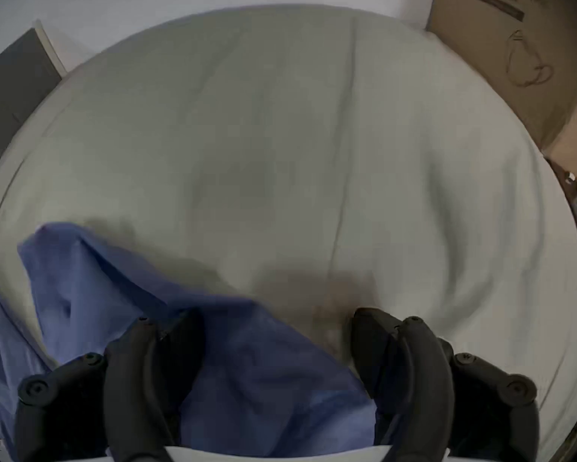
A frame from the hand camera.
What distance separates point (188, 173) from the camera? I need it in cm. about 11 centimeters
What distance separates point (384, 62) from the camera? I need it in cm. about 18 centimeters
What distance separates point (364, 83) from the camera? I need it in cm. about 15 centimeters
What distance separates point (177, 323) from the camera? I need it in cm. about 6 centimeters
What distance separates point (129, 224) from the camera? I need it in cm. about 10 centimeters
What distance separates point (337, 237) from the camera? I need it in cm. about 10 centimeters
